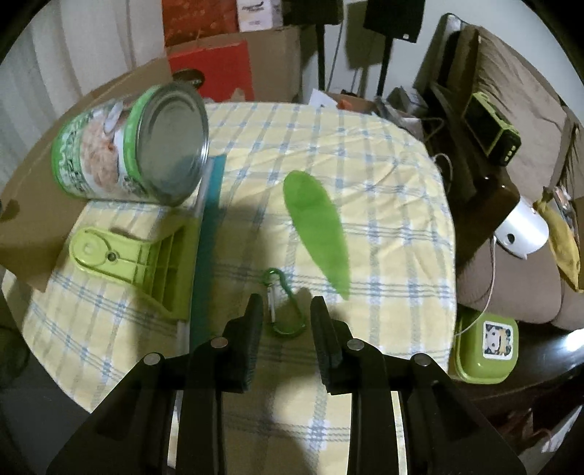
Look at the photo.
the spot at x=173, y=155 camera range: 5.7 in
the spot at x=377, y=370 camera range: 2.4 in
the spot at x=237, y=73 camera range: 16.9 in
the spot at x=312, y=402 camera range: 4.0 in
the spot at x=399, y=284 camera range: 5.4 in
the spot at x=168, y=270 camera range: 5.4 in
